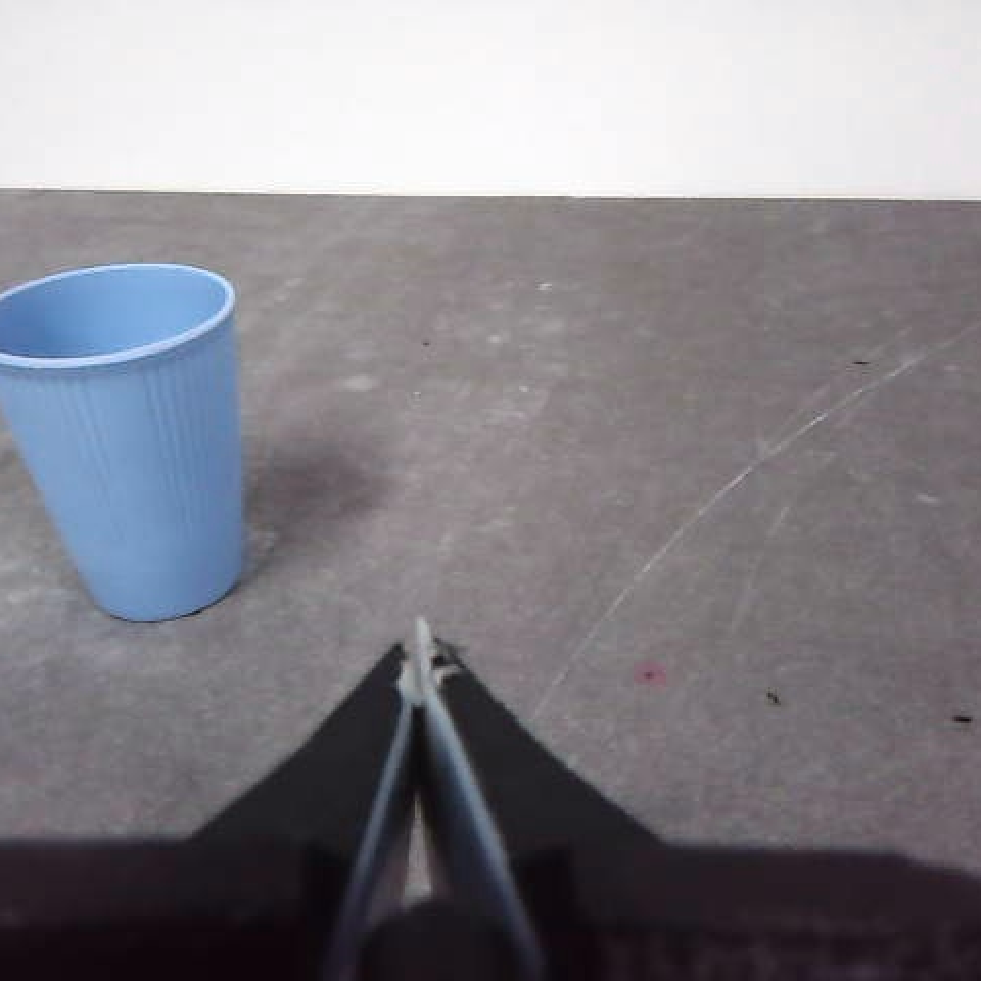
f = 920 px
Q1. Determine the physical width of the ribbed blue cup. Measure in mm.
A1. 65 millimeters

